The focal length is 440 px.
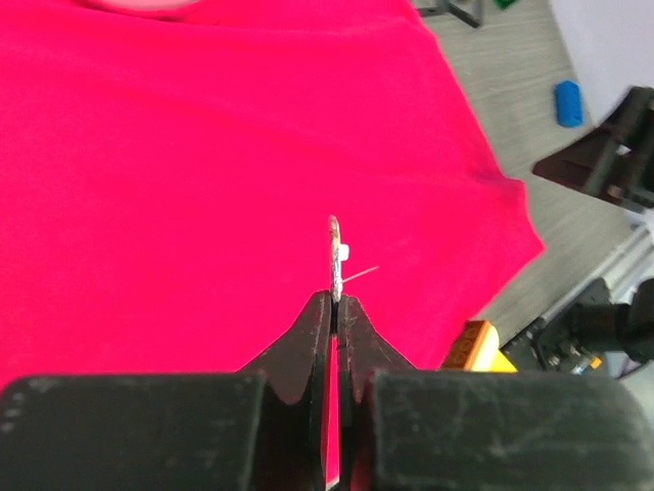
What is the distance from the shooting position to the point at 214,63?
36.6 cm

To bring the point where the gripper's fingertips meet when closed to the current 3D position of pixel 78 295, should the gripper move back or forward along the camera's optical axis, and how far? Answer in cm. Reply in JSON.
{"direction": "forward", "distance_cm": 14.5}

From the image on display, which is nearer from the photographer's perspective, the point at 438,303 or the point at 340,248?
the point at 340,248

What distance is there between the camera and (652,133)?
378mm

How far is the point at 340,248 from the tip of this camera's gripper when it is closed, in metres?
0.018

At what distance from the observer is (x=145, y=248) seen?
1.051 ft

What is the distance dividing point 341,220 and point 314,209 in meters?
0.031

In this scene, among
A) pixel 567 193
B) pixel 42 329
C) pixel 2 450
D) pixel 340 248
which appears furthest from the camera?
pixel 567 193

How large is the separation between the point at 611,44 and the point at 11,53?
0.796m

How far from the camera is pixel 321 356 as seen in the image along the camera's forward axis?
91mm

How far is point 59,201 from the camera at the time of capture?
0.298m

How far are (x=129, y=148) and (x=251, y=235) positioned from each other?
0.111 m

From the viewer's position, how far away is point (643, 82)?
67.5 centimetres

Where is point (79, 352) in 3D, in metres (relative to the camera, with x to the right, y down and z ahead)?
(-0.161, 0.069, 0.289)

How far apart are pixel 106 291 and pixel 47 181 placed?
0.082m

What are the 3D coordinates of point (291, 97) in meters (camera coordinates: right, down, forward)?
(-0.032, -0.135, 0.405)

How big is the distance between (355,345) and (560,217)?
0.621m

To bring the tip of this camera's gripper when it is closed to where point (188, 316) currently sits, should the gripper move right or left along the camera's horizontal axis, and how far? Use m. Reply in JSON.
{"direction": "left", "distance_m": 0.103}

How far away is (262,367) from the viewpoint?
3.28 inches

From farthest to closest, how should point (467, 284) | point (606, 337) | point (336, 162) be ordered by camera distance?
point (606, 337), point (467, 284), point (336, 162)

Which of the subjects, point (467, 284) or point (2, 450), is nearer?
point (2, 450)

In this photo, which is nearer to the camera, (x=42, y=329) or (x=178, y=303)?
(x=42, y=329)

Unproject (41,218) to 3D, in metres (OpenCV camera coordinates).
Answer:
(-0.186, -0.018, 0.291)

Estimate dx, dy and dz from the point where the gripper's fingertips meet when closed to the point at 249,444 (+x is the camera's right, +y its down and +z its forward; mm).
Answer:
(-7, -4, -116)

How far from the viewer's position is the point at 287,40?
1.338 feet

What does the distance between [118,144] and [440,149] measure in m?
0.339

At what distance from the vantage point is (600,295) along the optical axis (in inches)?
24.35
